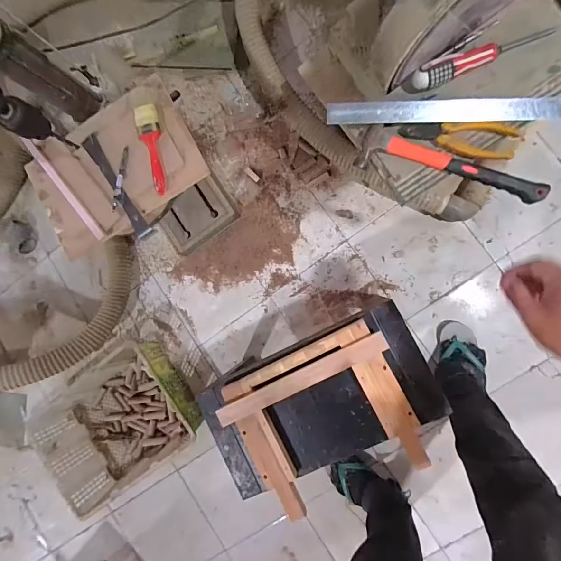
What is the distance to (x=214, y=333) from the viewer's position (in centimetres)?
114.9

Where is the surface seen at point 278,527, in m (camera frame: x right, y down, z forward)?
(-0.007, 0.797, 1.126)

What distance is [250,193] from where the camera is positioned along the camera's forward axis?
3.663 ft

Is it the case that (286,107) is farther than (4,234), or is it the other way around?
(4,234)

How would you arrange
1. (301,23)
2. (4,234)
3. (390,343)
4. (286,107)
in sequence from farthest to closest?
(4,234) → (301,23) → (286,107) → (390,343)

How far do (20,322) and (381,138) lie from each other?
1.395m

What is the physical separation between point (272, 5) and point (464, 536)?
1.699 metres

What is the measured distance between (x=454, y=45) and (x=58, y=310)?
1395 millimetres

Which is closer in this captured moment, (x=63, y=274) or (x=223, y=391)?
(x=223, y=391)

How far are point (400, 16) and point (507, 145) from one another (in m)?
0.672

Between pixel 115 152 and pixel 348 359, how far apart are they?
64.3 cm

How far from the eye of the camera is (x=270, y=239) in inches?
43.75

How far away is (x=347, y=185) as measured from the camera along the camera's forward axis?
3.509ft

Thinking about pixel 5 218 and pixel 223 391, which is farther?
pixel 5 218

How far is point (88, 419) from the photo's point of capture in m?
1.239

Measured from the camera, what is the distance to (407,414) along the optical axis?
676 mm

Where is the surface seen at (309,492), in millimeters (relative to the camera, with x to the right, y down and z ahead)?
(92, 682, 1121)

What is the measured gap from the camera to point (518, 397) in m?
1.025

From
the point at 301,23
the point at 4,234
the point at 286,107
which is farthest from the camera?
the point at 4,234

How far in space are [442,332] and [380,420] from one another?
17.54 inches

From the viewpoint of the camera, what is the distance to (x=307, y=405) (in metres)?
0.730

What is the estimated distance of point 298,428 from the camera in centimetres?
73.4

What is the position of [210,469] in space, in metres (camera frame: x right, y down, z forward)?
(-0.237, 0.635, 1.170)
